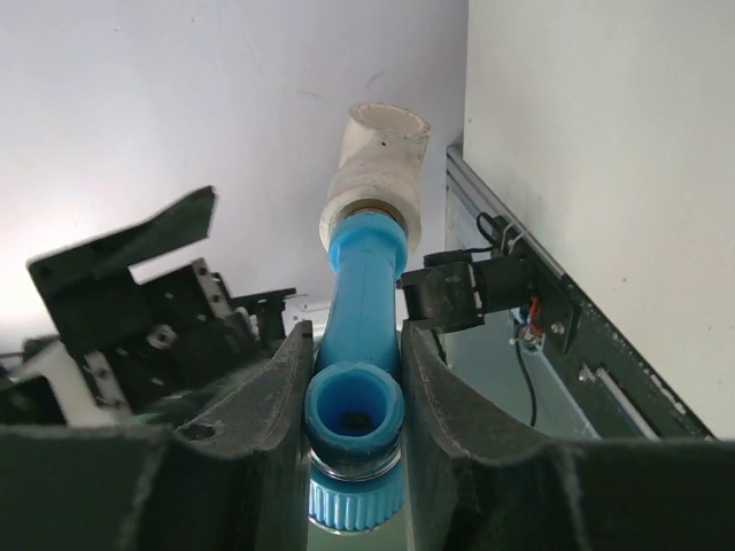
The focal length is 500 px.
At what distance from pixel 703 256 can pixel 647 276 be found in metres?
0.062

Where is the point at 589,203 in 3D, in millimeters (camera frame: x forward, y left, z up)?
(448, -201, 65)

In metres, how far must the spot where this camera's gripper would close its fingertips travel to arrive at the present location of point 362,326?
0.024

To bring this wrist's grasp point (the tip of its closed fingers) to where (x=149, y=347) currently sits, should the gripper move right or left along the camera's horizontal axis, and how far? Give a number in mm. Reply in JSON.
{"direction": "left", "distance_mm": 133}

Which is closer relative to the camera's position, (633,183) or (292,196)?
(633,183)

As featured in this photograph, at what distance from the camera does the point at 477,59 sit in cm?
63.1

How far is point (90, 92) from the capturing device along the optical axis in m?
0.658

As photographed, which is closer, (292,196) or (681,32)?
(681,32)

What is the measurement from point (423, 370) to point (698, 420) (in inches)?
14.09

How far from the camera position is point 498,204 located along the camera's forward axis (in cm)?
64.5

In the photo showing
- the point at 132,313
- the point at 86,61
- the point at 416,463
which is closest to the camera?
the point at 416,463

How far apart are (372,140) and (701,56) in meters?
0.247

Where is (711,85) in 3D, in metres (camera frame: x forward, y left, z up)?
(0.298, -0.209, 0.115)

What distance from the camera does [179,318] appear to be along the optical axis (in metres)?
0.314

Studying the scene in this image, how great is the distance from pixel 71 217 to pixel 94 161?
105 mm

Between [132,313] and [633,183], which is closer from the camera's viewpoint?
[132,313]

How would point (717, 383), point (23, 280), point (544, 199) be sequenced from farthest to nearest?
1. point (23, 280)
2. point (544, 199)
3. point (717, 383)

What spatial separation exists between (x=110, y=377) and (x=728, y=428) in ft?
1.325

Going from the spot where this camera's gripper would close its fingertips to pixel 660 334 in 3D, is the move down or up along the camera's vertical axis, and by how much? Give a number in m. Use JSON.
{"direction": "down", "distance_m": 0.029}

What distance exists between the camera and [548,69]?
47.4 centimetres

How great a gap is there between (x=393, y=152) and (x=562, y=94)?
0.342 meters

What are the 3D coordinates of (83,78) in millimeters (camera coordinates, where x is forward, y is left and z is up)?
(647, 376, 260)

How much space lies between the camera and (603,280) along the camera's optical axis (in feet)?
1.471

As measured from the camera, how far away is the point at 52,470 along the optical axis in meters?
0.032

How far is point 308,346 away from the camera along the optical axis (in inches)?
4.83

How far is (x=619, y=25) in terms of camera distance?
0.367 m

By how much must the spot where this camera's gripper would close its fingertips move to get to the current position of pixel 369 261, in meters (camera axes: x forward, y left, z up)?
(0.001, -0.003, 0.021)
